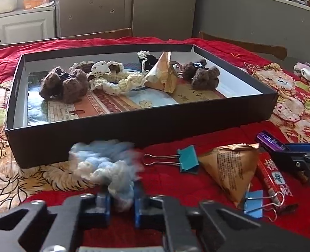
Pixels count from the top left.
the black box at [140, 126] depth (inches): 8
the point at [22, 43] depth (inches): 21
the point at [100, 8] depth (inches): 47
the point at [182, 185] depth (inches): 7
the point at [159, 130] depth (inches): 8
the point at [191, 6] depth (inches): 57
